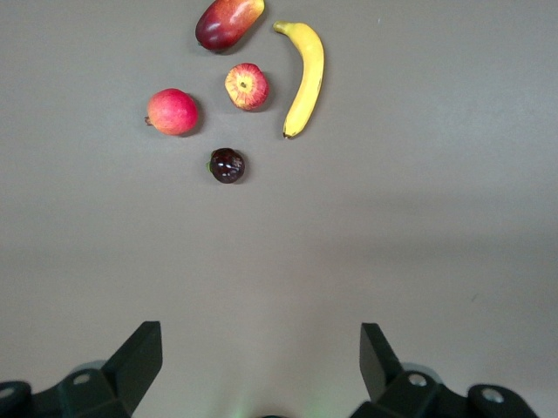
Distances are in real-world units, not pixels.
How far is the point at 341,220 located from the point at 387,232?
88mm

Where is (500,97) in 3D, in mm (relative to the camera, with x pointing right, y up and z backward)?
(374, 198, -571)

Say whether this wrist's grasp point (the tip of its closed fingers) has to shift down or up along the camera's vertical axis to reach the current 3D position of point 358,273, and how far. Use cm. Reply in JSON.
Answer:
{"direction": "down", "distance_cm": 5.3}

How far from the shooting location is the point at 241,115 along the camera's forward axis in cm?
59.8

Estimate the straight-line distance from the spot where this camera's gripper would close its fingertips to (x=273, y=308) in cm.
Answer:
50.7

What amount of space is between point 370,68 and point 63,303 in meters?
0.738

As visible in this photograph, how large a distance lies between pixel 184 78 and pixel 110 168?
0.706 feet

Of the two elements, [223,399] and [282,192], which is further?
[223,399]

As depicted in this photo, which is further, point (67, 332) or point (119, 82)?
point (67, 332)

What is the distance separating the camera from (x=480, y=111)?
577 millimetres

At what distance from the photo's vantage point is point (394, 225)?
2.025 feet

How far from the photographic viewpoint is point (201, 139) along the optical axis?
1.996 feet

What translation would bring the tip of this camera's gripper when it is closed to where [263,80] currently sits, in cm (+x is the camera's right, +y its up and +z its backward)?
(-1.8, 27.1, -36.7)

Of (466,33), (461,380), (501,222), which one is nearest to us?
(466,33)

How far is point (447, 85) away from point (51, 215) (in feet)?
2.507

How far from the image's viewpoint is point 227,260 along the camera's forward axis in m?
0.644

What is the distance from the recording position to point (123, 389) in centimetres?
11.6

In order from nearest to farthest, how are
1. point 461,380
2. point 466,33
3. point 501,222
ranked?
1. point 466,33
2. point 501,222
3. point 461,380

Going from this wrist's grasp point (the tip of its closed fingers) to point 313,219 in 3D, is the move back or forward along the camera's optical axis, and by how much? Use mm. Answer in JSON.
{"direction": "forward", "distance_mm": 459}

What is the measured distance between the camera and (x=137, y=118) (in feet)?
1.991

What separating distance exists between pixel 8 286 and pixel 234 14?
2.225 feet

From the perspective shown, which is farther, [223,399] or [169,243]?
[223,399]

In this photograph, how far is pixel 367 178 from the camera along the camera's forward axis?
0.606m

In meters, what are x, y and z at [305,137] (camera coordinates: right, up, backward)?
(0.042, 0.134, -0.600)

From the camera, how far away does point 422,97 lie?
57.8cm

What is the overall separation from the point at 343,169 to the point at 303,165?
72 millimetres

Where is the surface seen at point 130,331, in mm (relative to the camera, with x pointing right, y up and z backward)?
(-306, -240, -678)
